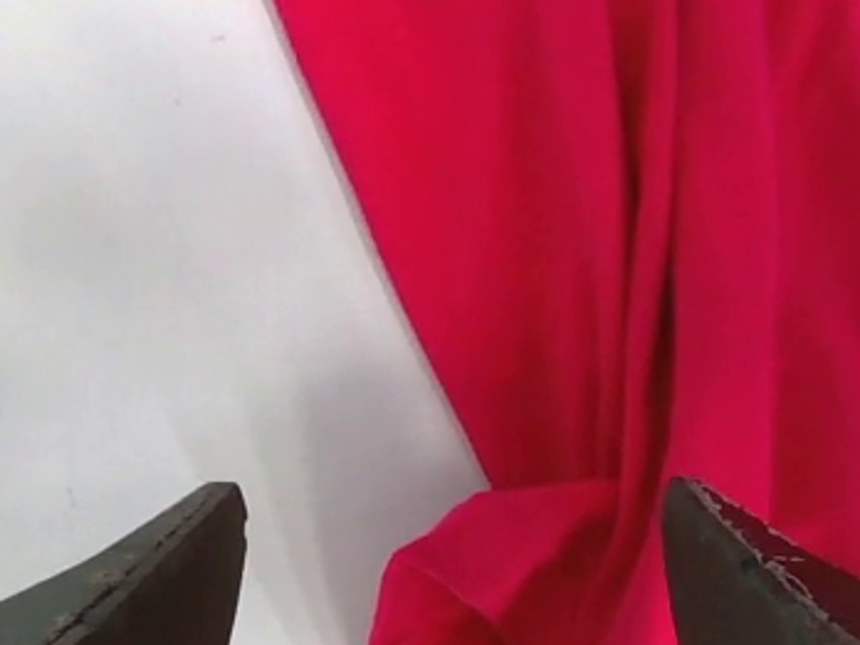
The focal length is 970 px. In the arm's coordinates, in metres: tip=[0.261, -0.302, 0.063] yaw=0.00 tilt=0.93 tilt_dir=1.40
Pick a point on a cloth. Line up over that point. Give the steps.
Cloth: pixel (641, 50)
Where the gripper would land: (394, 484)
Gap right in the image ~ 0.043 m
Gap up in the image ~ 0.083 m
Image right, in the arm's axes = (cos(yaw), sin(yaw)) = (cos(0.00), sin(0.00)) = (1.000, 0.000)
Image up, in the arm's axes = (-sin(yaw), cos(yaw)) = (0.000, 1.000)
Move = gap right * image right + gap up * image up = 0.043 * (1.000, 0.000) + 0.083 * (0.000, 1.000) = (0.043, 0.083) m
New position = tip + move = (0.261, -0.302) + (0.043, 0.083) = (0.304, -0.219) m
Distance to move = sqrt(0.043**2 + 0.083**2) = 0.093 m
Lined up to begin with (within 0.02 m)? 0.093 >= 0.02, so no
